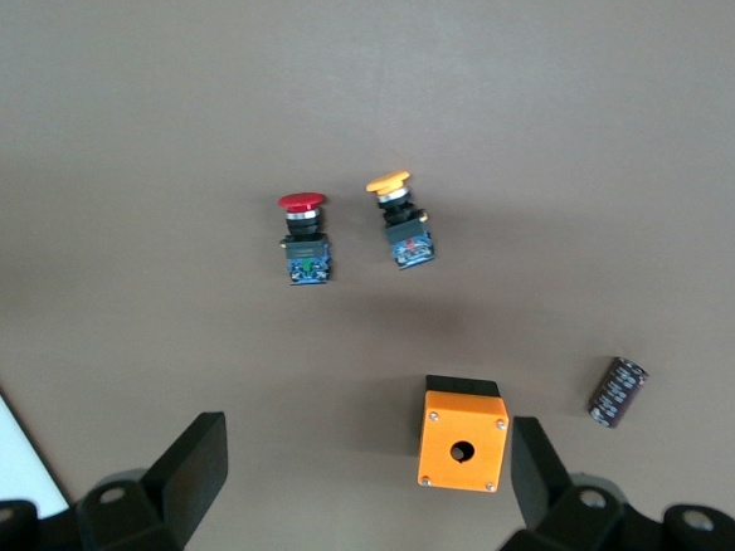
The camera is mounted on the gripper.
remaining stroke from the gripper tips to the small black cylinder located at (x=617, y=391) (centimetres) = 27.7
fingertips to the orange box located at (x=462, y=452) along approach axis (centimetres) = 25.6
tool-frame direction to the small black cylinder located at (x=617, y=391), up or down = down
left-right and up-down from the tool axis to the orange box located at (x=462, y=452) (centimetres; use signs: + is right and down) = [6.4, 15.2]
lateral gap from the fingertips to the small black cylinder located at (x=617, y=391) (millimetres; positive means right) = 211
